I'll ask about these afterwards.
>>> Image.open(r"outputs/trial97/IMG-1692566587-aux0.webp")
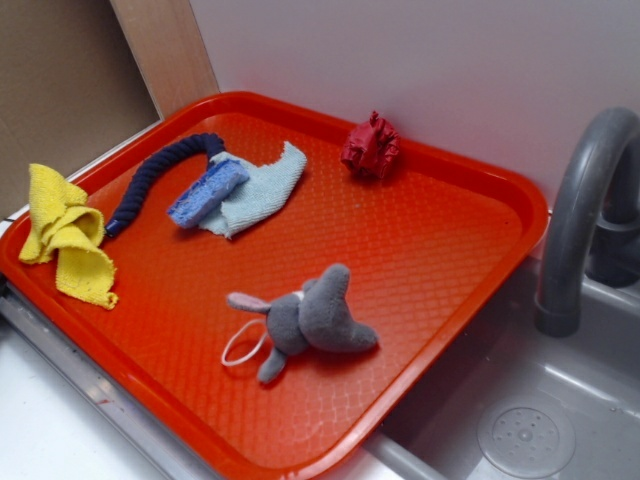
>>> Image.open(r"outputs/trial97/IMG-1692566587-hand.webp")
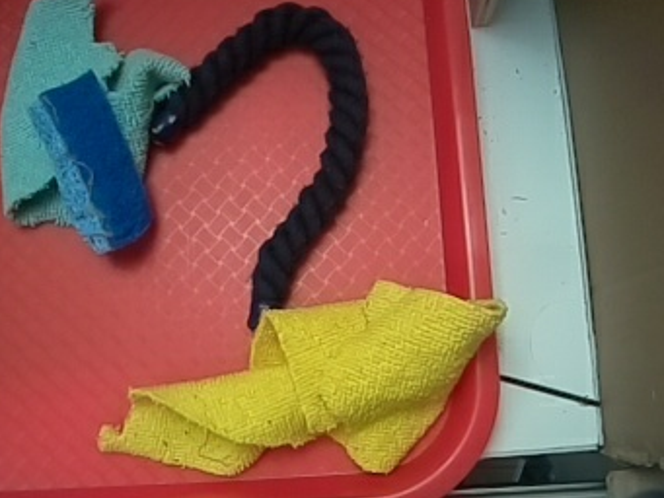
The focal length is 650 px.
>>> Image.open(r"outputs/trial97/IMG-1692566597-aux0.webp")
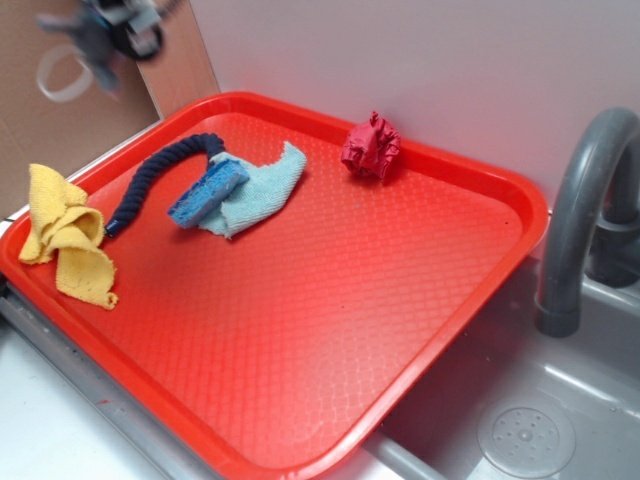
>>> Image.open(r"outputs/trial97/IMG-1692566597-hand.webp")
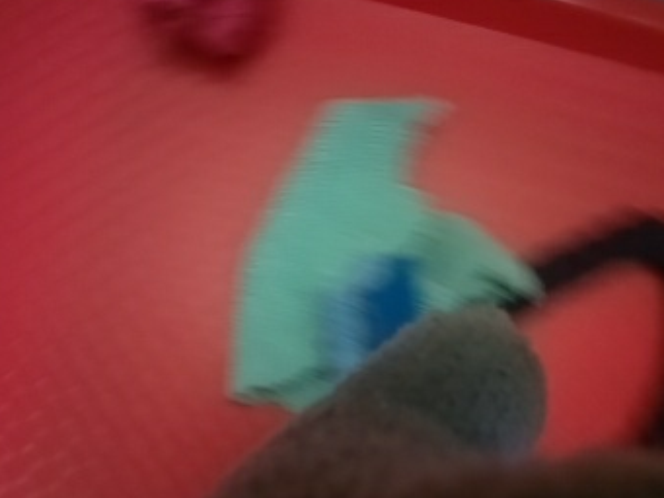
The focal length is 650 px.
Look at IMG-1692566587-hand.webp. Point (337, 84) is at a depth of 32.6 cm.
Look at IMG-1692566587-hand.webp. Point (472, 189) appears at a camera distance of 30.8 cm.
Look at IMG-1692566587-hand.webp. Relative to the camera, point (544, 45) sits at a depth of 33.3 cm.
